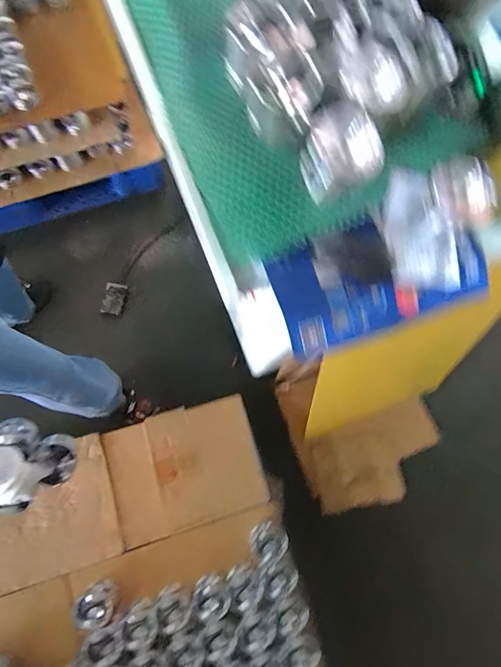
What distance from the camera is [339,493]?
3.483ft

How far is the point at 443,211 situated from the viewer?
445mm

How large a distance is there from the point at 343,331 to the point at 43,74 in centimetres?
124.6

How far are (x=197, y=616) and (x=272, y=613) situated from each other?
179mm

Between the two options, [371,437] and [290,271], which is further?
[371,437]

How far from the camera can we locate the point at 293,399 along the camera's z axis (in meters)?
1.15

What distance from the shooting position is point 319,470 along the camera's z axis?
1.10m

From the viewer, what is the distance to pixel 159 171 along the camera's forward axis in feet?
3.82

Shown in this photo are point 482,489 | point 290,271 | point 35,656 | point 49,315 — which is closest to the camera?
point 290,271

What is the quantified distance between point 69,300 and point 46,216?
0.29 metres

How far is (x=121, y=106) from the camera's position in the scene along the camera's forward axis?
1103mm

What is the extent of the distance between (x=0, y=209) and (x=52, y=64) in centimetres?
46.7

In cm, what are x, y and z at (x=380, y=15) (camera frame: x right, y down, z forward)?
(17.1, -41.9, 46.9)

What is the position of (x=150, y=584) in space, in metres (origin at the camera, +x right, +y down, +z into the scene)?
(-0.239, 0.600, 0.853)

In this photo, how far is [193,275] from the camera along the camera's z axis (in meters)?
1.24

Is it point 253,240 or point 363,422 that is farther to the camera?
point 363,422

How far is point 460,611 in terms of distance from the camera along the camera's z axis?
6.499 ft

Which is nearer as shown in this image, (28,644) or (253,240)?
(253,240)

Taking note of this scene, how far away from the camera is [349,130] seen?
0.42 m

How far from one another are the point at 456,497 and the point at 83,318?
2.15 m

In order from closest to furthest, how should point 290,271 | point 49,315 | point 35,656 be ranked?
point 290,271
point 35,656
point 49,315

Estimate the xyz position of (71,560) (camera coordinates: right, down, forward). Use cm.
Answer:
(-43.1, 54.8, 85.9)

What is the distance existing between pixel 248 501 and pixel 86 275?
0.85 meters
